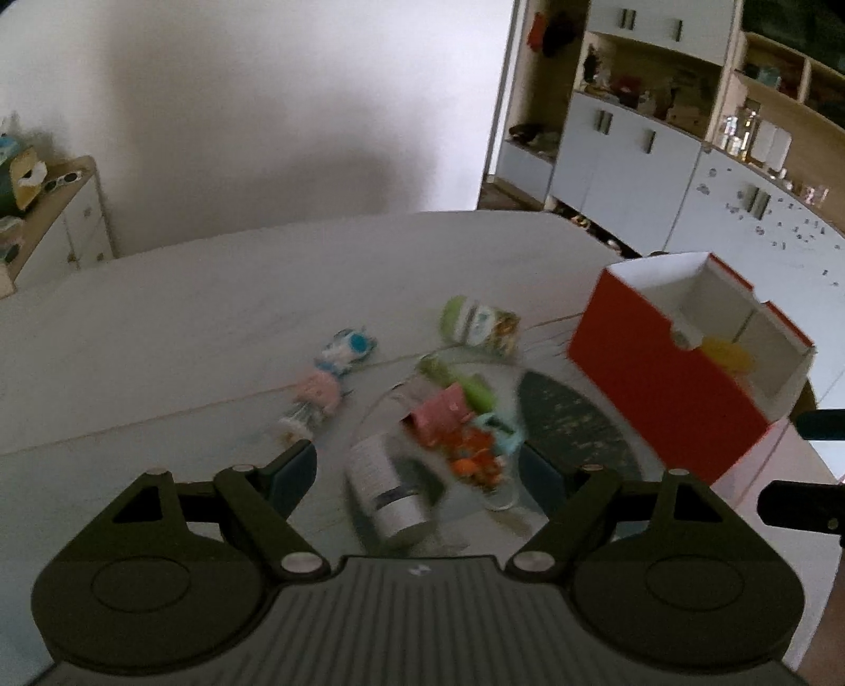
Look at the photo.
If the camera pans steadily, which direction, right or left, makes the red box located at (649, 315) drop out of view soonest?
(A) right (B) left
B
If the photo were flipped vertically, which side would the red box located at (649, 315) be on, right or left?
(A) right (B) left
A
